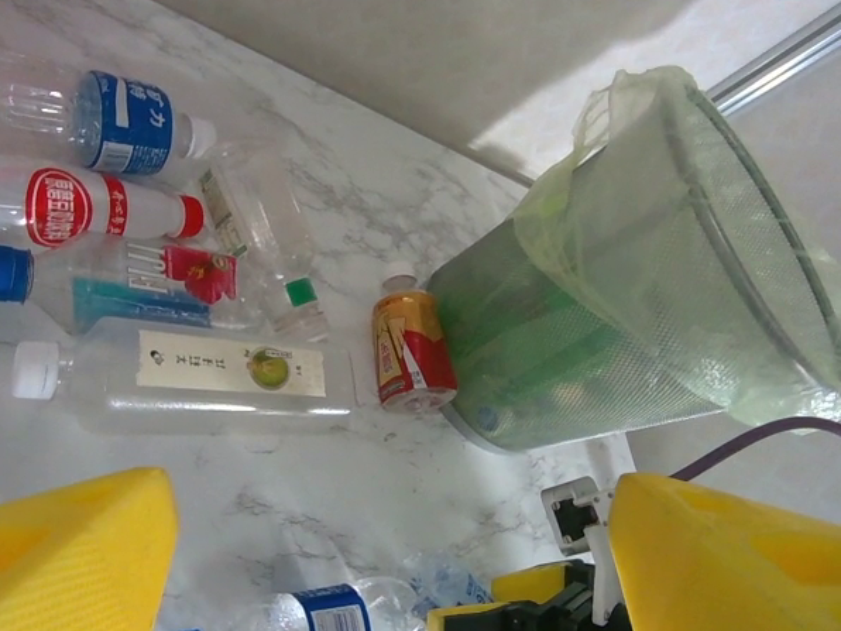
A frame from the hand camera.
(1) If a gradient fades the image to black at its top edge, which of the marble at pixel (281, 506) or the blue-capped bottle at pixel (359, 624) would be dimmed more?
Solution: The marble
(2) If the photo were rotated 90 degrees clockwise, which would be further left: the marble at pixel (281, 506) or the blue-capped bottle at pixel (359, 624)?
Solution: The blue-capped bottle
